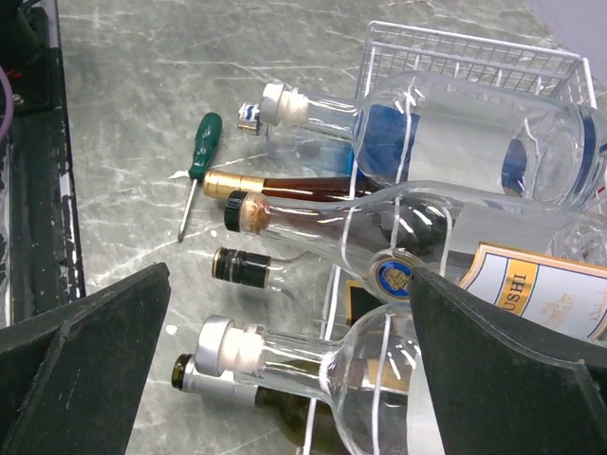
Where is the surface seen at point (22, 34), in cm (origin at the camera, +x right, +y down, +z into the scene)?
(-34.3, -23.5, 49.4)

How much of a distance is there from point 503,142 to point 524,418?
256mm

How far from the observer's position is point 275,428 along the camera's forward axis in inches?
13.89

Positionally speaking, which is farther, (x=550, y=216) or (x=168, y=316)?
(x=168, y=316)

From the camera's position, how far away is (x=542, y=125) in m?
0.28

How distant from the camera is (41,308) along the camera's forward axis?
389 millimetres

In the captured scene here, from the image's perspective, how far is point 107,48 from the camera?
562mm

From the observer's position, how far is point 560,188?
277 mm

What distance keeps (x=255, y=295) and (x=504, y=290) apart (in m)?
0.24

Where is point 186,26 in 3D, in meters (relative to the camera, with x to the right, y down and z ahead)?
(-0.170, -0.292, 0.591)

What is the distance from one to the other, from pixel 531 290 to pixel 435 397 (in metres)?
0.14

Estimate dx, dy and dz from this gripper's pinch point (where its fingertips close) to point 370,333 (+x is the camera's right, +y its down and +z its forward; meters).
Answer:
(0.042, 0.039, 0.072)

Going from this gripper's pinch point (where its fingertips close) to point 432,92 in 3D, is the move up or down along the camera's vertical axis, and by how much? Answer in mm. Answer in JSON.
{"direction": "up", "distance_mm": 114}

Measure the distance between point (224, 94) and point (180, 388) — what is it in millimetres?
366

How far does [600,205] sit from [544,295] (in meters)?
0.13

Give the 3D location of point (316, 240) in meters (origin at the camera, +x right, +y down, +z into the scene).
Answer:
(0.008, 0.009, 0.274)

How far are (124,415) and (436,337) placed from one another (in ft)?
0.30

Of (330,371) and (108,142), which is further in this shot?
(108,142)

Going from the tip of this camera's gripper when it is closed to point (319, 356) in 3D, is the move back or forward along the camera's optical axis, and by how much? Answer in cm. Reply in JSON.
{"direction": "forward", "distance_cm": 7.7}

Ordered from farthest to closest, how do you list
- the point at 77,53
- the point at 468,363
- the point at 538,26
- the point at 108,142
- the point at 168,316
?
the point at 538,26 > the point at 77,53 > the point at 108,142 > the point at 168,316 > the point at 468,363

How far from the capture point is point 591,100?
0.35 meters

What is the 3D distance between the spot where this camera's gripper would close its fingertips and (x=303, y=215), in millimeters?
130

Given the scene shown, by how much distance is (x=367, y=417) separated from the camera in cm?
20.8

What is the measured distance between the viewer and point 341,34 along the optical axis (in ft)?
1.96

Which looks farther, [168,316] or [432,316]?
[168,316]

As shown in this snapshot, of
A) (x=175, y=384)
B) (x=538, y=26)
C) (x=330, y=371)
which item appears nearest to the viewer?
(x=330, y=371)

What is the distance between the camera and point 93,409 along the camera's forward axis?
0.10 m
